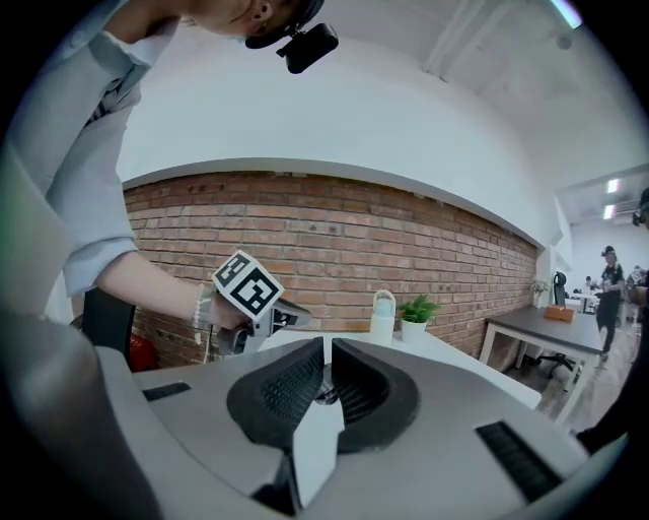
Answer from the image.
Okay, the point at 417,370 versus the point at 399,190: which one's closer to the camera?
point at 417,370

Range to the point at 338,176? Report lengths in mm. Just the number.
635

Report the depth value at the point at 427,316. Report lengths in mm. Just the number.
531

The point at 217,237 and the point at 294,317: which one is nearer to the camera?
point at 294,317

Work out how far the point at 421,322 is from the camera's viewpoint. Report lengths in mm. Just the number.
532

